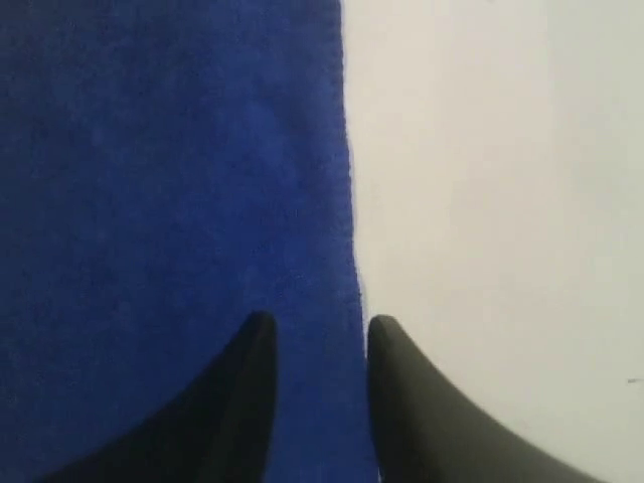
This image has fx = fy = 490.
What is the true 3D distance from the point at x=409, y=191 to the point at x=413, y=113?
1: 0.8cm
2: 2.7cm
3: 0.5cm
4: 1.5cm
Answer:
2
What is the distance between the camera and the point at x=175, y=70?
1: 49.6cm
2: 29.2cm
3: 84.5cm
4: 17.1cm
Answer:
4
In this photo, does the point at x=557, y=300 lie less than 8cm from the point the shot was taken from?
1: No
2: Yes
Answer:
1
how far away is the point at x=96, y=235 from the camera in this shot
1: 8.7cm
2: 35.7cm
3: 4.3cm
4: 17.6cm
Answer:
4
